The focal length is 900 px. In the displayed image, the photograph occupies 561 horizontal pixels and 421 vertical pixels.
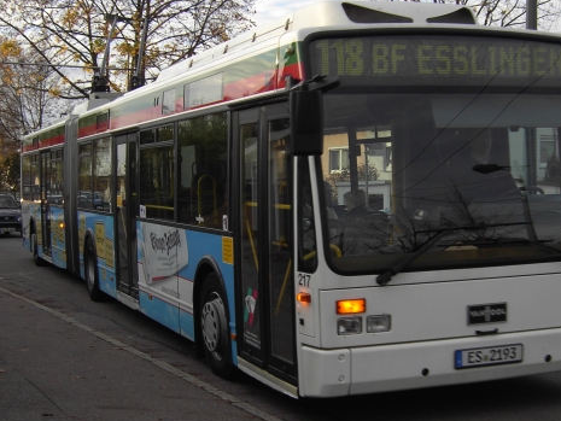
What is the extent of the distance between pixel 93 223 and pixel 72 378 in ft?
19.1

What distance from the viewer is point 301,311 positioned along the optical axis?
6.17 m

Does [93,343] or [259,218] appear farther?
[93,343]

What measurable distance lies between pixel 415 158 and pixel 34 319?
7677mm

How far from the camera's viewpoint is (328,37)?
20.6 feet

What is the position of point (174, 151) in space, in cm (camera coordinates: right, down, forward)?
(-112, -62, 948)

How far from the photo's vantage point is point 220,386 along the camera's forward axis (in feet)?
26.1

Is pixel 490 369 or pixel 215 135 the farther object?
pixel 215 135

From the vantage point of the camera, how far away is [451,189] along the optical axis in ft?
20.4

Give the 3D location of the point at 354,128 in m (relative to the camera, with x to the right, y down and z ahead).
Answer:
(0.50, -0.56, 6.13)

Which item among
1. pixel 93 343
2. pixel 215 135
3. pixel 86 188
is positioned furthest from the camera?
pixel 86 188

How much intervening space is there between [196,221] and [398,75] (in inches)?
118

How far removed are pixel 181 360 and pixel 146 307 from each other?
1585 millimetres

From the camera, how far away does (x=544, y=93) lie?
21.8 ft

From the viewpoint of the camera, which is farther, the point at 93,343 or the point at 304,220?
the point at 93,343

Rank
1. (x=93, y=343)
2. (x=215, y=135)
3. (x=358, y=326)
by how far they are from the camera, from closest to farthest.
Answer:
(x=358, y=326), (x=215, y=135), (x=93, y=343)

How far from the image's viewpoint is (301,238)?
6.15m

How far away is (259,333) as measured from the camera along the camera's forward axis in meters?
7.06

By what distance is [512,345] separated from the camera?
20.9 feet

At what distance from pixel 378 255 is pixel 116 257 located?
699 cm

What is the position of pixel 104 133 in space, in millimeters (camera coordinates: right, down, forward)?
(-2545, -1117, 13031)

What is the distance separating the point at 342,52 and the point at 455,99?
88 cm

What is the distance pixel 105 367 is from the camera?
29.2ft
